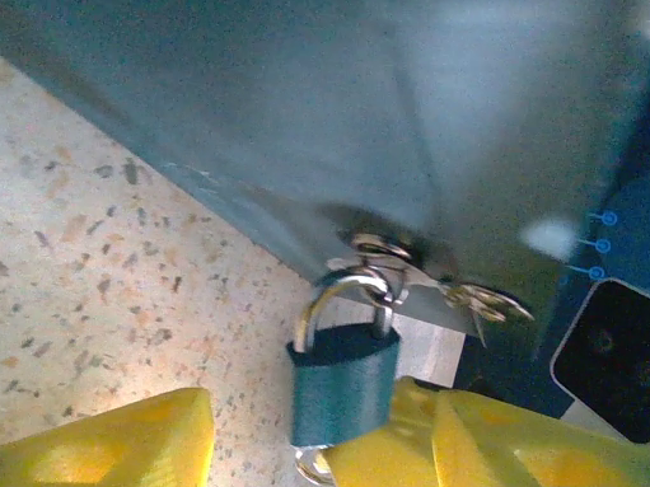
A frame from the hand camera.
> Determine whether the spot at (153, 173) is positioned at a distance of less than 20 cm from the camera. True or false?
true
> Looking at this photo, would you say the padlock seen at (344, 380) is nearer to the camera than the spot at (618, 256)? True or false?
true
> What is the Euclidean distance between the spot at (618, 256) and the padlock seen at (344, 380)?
651 mm
